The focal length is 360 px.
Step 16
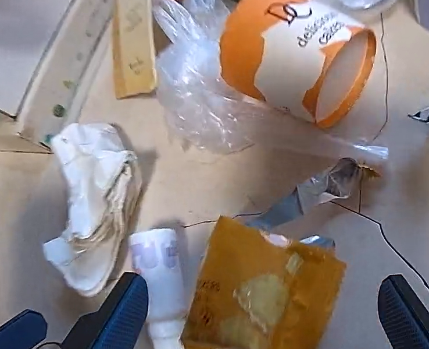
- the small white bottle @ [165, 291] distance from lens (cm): 16.2
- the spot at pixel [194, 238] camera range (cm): 17.3
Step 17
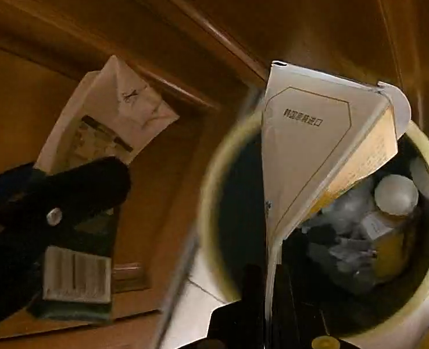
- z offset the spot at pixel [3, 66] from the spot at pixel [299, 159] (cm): 16.0
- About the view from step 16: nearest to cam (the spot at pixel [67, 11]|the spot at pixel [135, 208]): spot at pixel [135, 208]
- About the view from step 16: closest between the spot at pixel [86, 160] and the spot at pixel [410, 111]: spot at pixel [410, 111]
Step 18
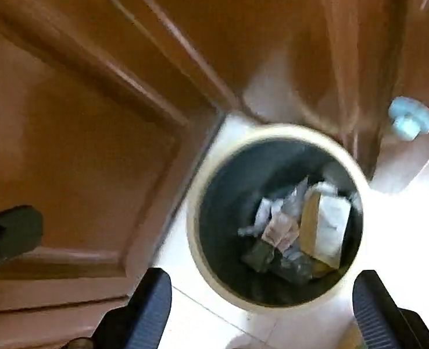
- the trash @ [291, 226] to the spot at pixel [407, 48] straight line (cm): 37.7
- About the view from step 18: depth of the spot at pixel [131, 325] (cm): 8.5
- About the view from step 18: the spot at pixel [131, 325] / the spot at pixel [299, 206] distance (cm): 50.2
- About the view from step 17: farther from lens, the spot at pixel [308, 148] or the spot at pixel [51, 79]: spot at pixel [51, 79]
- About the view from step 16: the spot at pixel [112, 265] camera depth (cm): 18.7
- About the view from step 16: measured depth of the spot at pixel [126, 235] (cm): 19.3
